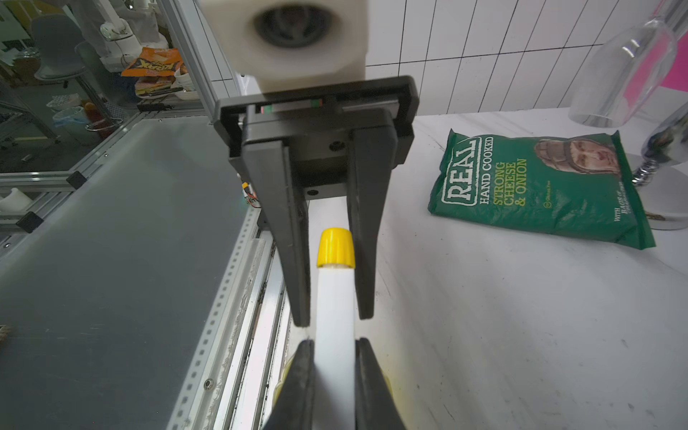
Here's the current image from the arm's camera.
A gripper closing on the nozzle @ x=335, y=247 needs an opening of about 14 mm.
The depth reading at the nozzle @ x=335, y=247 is 94 mm.
